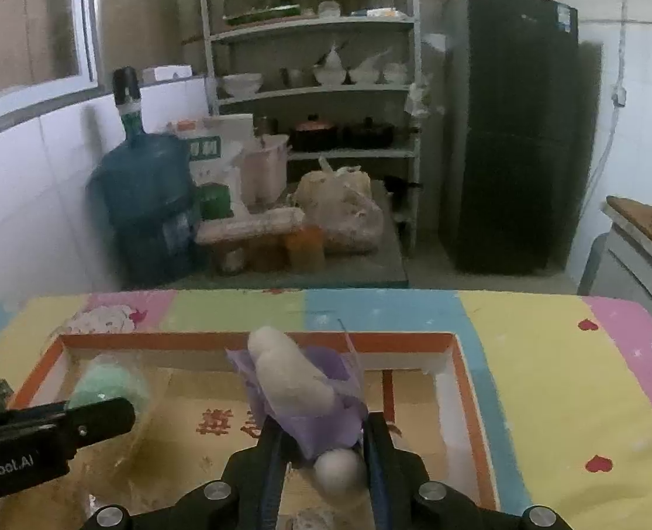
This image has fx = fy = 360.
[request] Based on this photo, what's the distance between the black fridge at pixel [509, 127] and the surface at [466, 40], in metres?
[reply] approx. 0.447 meters
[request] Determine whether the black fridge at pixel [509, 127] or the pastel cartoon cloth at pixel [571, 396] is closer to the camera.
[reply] the pastel cartoon cloth
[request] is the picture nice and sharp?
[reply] no, it looks a bit soft and hazy, especially in the background.
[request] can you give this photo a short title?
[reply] robot gripper over a cardboard box
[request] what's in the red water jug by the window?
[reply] the jug is blue, not red
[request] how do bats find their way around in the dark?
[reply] many bats use echolocation, making sounds and listening for the echoes.
